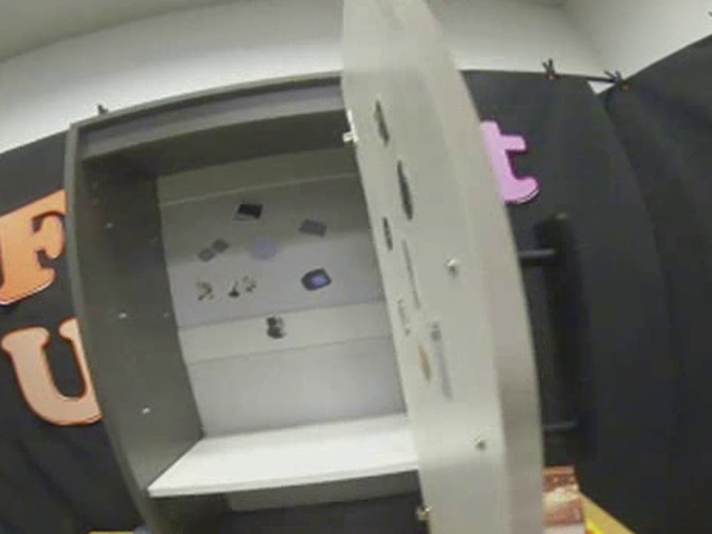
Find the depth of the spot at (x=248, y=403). 93.2 cm
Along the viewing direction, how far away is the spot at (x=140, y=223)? 80.2 cm
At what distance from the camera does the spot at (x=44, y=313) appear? 105.8 cm
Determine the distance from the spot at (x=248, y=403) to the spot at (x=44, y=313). 61.5 cm
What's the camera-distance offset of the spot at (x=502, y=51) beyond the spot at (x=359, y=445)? 99.0 cm
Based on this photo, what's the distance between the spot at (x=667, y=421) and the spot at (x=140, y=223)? 130.7 cm
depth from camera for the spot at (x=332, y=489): 101.0 cm
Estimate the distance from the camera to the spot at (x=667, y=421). 102.8 cm
